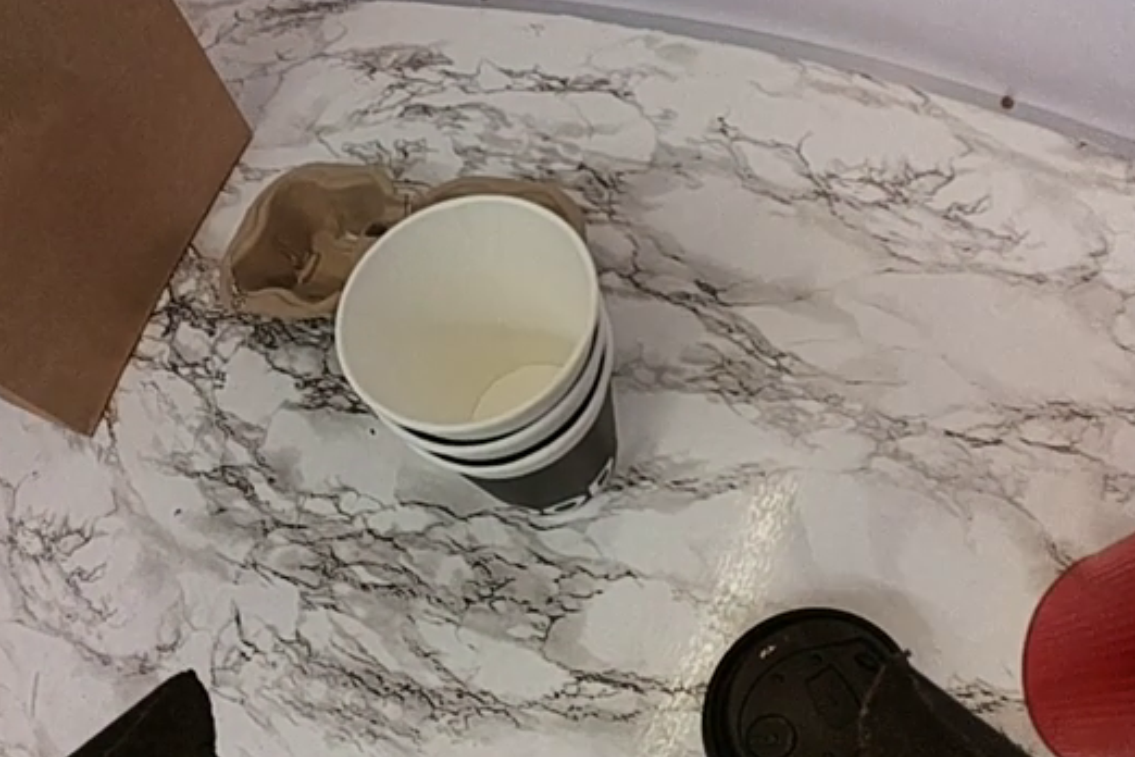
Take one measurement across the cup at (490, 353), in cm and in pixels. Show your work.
Physical size: about 8.8 cm
Edge pixels: (340, 360), (610, 349)
Size in pixels = sqrt((610 - 340)^2 + (360 - 349)^2) = 270 px
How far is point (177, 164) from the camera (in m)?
0.467
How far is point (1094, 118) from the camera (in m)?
0.386
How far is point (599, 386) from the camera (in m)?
0.253
